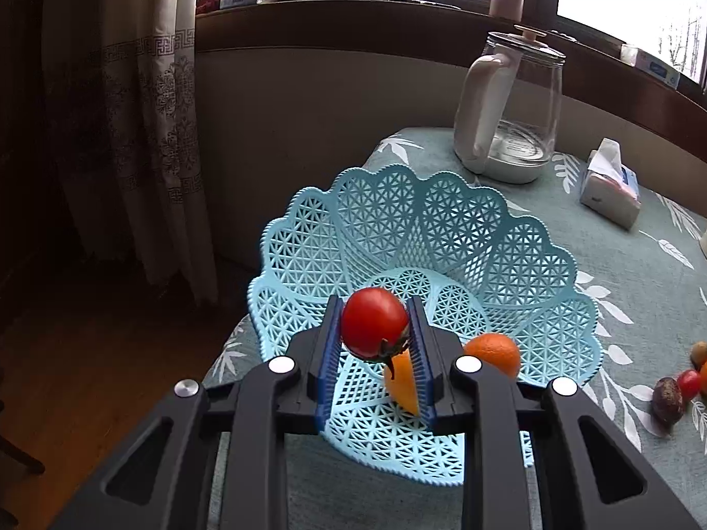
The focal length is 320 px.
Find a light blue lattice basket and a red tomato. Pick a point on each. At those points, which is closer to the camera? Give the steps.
Light blue lattice basket: pixel (440, 239), depth ≈ 25.4 cm
Red tomato: pixel (374, 317), depth ≈ 10.3 cm
Depths: 10.3 < 25.4
Closer to the camera: red tomato
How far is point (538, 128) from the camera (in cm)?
37.8
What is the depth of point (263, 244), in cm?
16.4
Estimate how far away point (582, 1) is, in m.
0.49
